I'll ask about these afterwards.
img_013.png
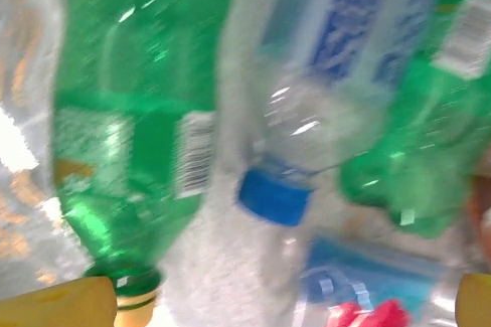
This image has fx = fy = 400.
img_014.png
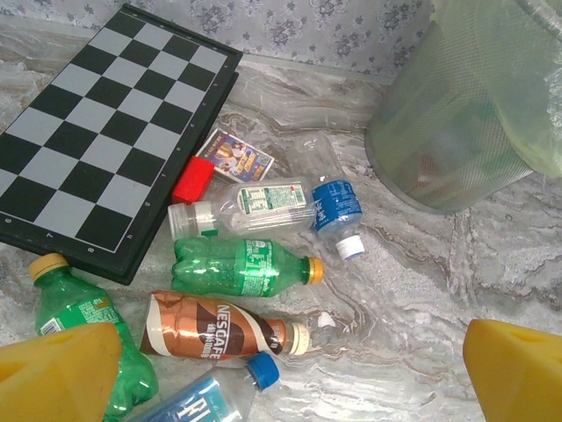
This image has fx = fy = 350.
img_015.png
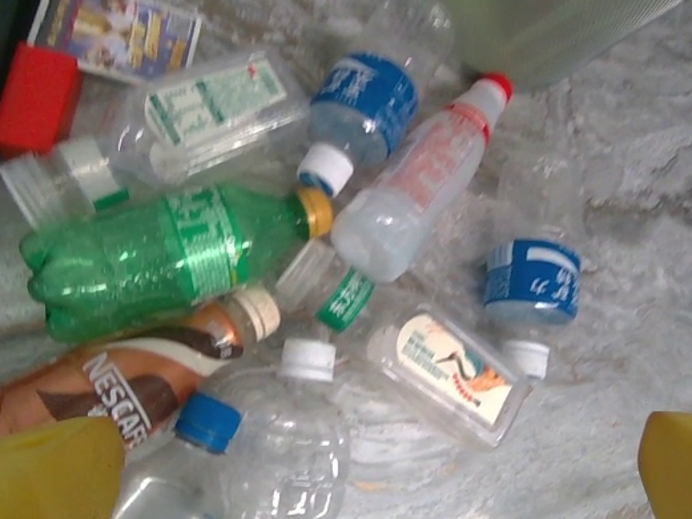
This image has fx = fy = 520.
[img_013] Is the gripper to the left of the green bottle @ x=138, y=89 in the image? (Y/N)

N

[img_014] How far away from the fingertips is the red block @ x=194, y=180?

33.7 centimeters

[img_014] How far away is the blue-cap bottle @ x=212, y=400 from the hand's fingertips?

24.1 centimeters

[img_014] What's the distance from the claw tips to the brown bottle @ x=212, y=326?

23.9 centimeters

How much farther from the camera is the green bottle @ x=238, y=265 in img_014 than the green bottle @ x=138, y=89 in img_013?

21.5 centimeters

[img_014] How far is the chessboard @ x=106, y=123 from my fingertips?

39.0 centimeters

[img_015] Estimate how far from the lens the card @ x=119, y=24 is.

31.8 centimeters

